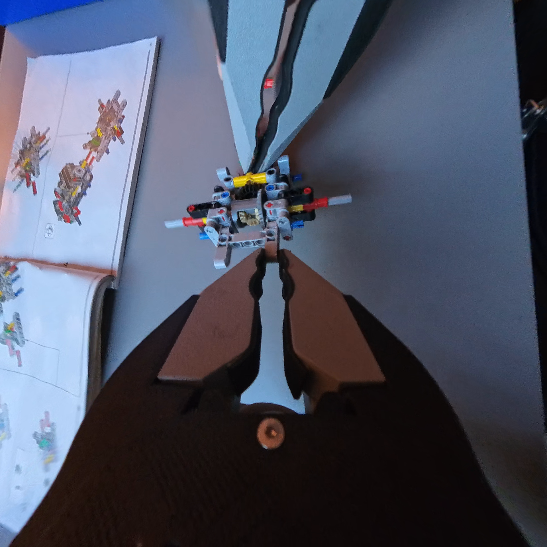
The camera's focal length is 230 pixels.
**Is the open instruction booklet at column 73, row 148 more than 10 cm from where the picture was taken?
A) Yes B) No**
A) Yes

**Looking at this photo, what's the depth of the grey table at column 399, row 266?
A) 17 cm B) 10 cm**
A) 17 cm

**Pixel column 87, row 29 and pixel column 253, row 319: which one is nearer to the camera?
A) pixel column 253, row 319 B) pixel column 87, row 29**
A) pixel column 253, row 319

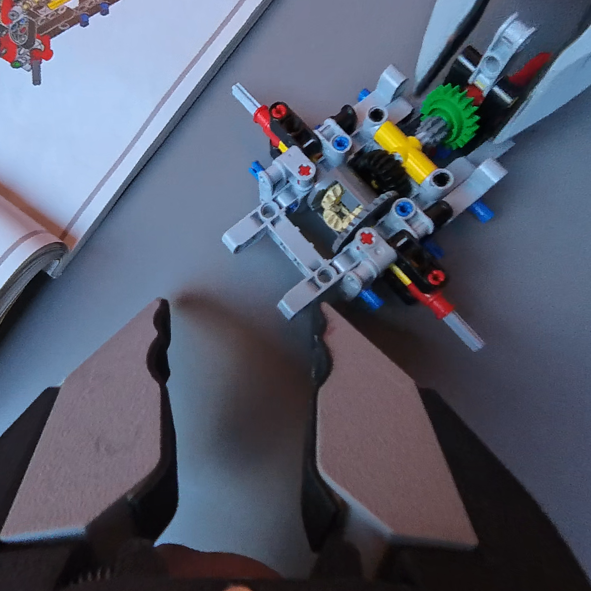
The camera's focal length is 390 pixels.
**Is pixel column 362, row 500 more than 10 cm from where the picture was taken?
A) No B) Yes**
A) No

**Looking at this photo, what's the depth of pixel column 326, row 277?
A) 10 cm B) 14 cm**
B) 14 cm

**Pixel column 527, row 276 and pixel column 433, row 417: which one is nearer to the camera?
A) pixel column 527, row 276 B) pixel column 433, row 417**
B) pixel column 433, row 417

